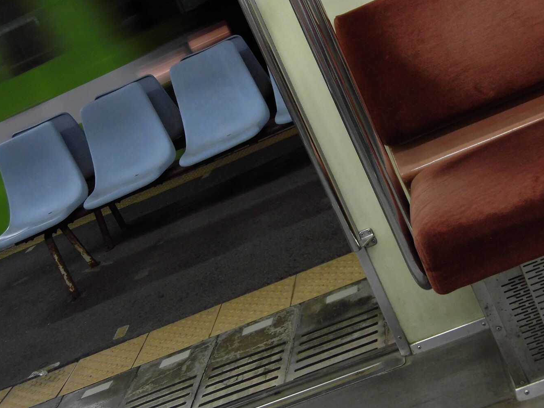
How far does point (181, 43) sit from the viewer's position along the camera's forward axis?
15.4 ft

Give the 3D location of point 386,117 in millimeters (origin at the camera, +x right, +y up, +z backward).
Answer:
(272, 205, -1356)

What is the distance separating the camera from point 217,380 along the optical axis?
1849mm

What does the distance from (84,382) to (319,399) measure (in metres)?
1.18

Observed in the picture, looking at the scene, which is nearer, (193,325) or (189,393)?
(189,393)

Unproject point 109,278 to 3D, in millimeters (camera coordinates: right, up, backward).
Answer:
(-979, -448, -3439)

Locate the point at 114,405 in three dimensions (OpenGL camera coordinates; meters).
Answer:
(-0.55, -0.70, -2.01)

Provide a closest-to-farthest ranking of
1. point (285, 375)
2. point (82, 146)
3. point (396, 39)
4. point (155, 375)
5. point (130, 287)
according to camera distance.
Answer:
point (396, 39) < point (285, 375) < point (155, 375) < point (130, 287) < point (82, 146)

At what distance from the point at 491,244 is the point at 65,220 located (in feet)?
9.78

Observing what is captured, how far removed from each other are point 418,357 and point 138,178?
7.71 feet

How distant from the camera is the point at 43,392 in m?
2.41

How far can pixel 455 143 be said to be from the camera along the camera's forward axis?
1267mm

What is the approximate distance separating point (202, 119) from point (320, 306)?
1961 millimetres

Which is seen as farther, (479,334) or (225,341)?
(225,341)

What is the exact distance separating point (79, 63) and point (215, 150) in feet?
6.72

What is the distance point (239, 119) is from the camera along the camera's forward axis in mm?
3455

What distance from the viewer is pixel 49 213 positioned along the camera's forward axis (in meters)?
3.72

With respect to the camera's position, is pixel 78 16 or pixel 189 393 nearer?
pixel 189 393

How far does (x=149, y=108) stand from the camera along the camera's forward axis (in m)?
3.70

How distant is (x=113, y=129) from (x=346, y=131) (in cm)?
265

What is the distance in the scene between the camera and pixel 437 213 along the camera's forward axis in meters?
1.00

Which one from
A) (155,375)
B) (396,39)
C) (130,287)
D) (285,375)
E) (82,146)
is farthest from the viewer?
(82,146)

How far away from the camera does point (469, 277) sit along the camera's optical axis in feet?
3.22
